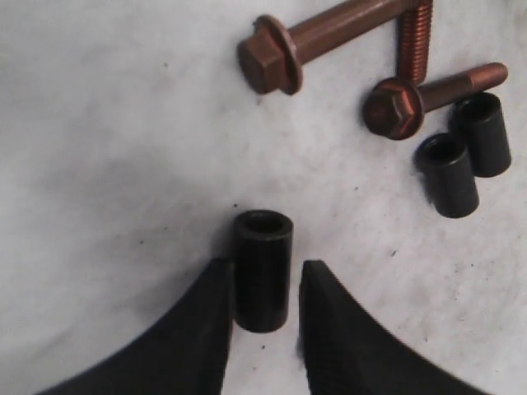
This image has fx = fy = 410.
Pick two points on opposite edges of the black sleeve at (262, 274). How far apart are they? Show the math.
Actual size ≈ 3.7 cm
Edges: (262, 210), (262, 332)
Size in the image = 332 - 210 = 122 px
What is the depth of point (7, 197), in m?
0.09
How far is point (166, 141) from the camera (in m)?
0.10
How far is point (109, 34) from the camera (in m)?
0.09
